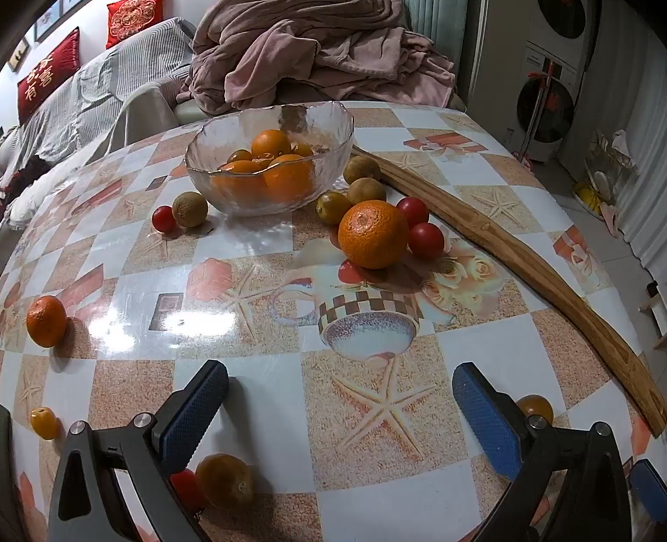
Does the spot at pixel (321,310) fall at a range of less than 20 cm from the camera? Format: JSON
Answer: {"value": true}
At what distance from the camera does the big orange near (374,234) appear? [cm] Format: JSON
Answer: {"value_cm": 12.9}
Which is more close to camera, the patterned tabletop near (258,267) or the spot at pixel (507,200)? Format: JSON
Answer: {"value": "patterned tabletop near (258,267)"}
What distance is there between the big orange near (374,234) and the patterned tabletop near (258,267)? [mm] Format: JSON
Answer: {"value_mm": 68}
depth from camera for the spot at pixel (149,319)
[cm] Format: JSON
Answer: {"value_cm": 12.9}
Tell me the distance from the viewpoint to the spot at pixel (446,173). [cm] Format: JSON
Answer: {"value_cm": 21.8}
